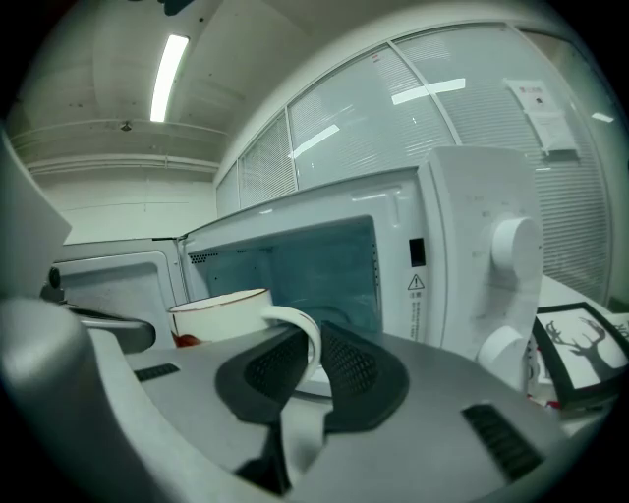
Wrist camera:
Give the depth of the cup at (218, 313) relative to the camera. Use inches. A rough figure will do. 3 in
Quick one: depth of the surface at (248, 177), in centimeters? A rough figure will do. 166 cm
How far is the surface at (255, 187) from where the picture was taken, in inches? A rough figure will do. 62 in
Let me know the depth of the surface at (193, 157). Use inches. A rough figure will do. 81 in
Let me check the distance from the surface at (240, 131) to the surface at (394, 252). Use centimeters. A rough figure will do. 270 cm
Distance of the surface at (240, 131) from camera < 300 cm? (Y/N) Y
